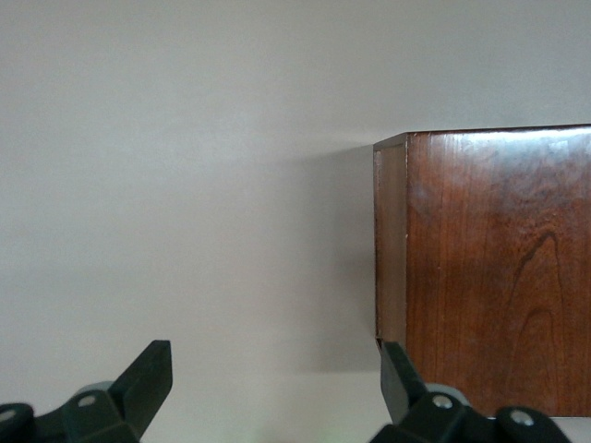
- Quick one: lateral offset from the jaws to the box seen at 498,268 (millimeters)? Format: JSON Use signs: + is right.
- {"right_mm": 235}
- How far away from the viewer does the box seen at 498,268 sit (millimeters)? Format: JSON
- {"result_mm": 401}
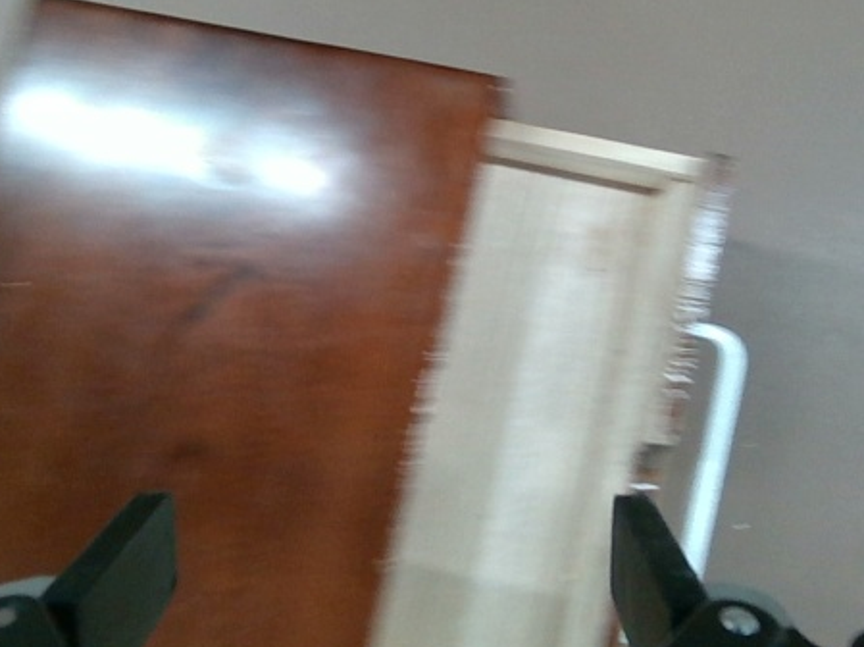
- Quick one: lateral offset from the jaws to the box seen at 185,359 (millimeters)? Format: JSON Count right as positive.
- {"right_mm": -113}
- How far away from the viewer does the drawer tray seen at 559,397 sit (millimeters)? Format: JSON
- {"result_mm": 416}
